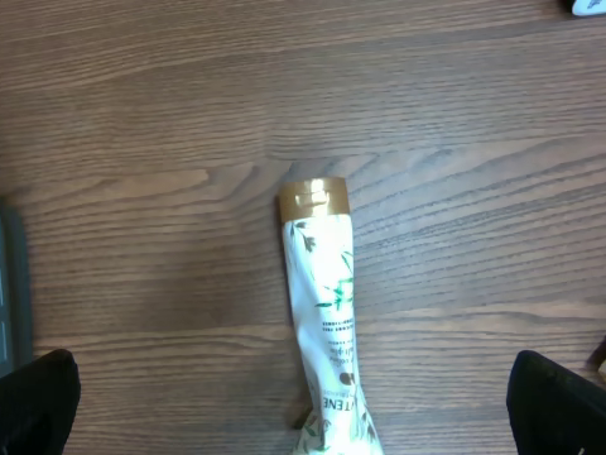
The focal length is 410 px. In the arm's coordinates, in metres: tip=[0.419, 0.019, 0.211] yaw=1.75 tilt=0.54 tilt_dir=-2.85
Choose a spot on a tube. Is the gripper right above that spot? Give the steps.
Tube: at (321, 315)
Spot straight below the gripper: (301, 302)
Gap right in the picture ≈ 0.013 m
Gap up in the picture ≈ -0.006 m
Picture right, in the arm's axes = (cos(yaw), sin(yaw)) = (cos(1.75), sin(1.75)) = (-0.178, 0.984)
Picture up, in the arm's axes = (-sin(yaw), cos(yaw)) = (-0.984, -0.178)
Move = gap right × picture right + gap up × picture up = 0.013 × (-0.178, 0.984) + (-0.006) × (-0.984, -0.178) = (0.004, 0.014) m
Goal = tip + move = (0.419, 0.019) + (0.004, 0.014) = (0.423, 0.033) m
Length of the move = √(0.004² + 0.014²) = 0.015 m
Lined up (within 0.02 m)? 0.015 < 0.02, so yes
